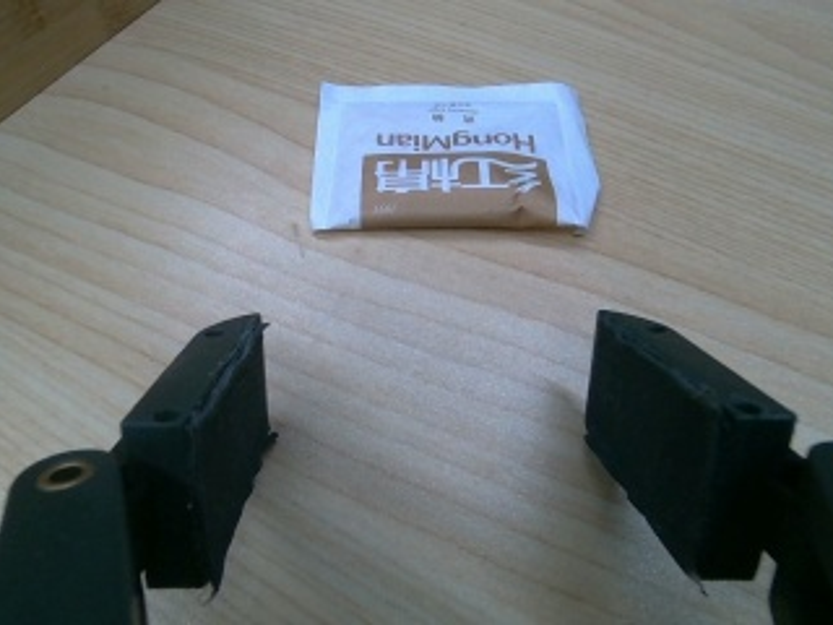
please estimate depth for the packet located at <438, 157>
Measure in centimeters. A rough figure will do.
13 centimeters.

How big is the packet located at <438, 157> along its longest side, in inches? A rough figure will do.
3 inches.

